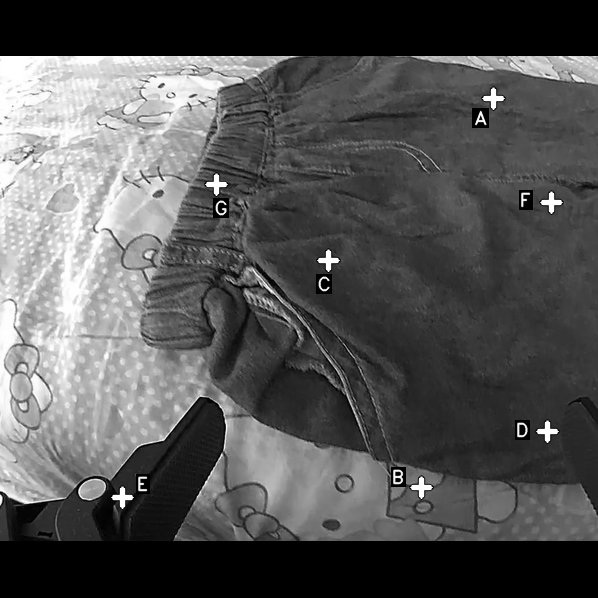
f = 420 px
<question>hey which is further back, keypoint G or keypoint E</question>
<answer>keypoint G</answer>
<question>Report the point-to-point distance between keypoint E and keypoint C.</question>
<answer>0.125 m</answer>
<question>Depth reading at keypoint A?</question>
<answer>0.277 m</answer>
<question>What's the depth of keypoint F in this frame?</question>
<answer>0.201 m</answer>
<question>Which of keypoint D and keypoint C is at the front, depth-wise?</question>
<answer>keypoint D</answer>
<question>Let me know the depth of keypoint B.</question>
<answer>0.146 m</answer>
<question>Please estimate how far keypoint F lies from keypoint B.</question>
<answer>0.172 m</answer>
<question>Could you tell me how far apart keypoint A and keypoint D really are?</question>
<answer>0.264 m</answer>
